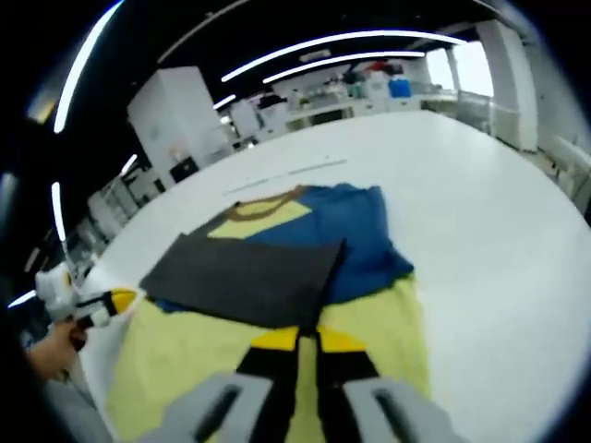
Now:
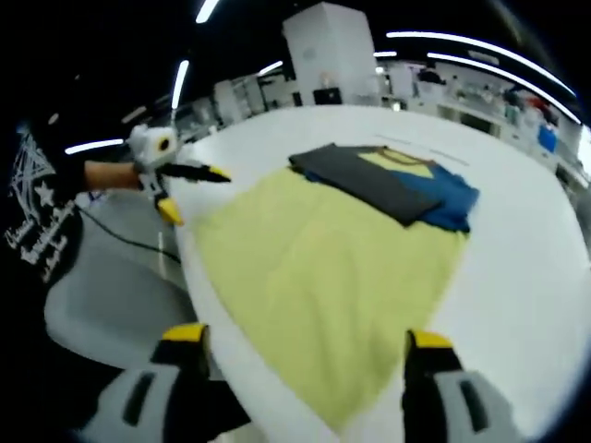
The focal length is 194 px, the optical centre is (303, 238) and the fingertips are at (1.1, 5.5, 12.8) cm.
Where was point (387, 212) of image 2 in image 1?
[272, 325]
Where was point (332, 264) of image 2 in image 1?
out of view
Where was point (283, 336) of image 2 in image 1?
out of view
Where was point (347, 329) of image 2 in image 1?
out of view
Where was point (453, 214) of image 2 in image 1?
[373, 255]
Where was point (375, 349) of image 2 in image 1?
out of view
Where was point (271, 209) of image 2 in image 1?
[148, 380]
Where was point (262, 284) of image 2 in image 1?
out of view
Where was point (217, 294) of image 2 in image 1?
out of view
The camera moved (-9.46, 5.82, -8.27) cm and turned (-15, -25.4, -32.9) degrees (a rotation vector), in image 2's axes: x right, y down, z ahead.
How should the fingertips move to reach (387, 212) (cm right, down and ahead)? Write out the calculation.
In image 1: (272, 325)
Lens distortion: too large to triangulate
Estimated depth ≈ 23.5 cm
Right of the camera ≈ 10.9 cm
Down from the camera ≈ -3.4 cm
Offset = (right, down, depth) − fingertips = (10.9, -3.4, 23.5) − (1.1, 5.5, 12.8) = (9.8, -8.9, 10.7) cm
Between the fingers? no
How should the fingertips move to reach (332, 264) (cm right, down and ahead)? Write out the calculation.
In image 1: out of view, so can't triangulate
Estimated depth ≈ 19.8 cm
Right of the camera = (x − centre x) × depth ÷ focal length = (332 − 303) × 19.8 ÷ 194 = 3.0 cm
Down from the camera = (y − centre y) × depth ÷ focal length = (264 − 238) × 19.8 ÷ 194 = 2.7 cm
Offset = (right, down, depth) − fingertips = (3.0, 2.7, 19.8) − (1.1, 5.5, 12.8) = (1.9, -2.8, 7.0) cm
Between the fingers? no
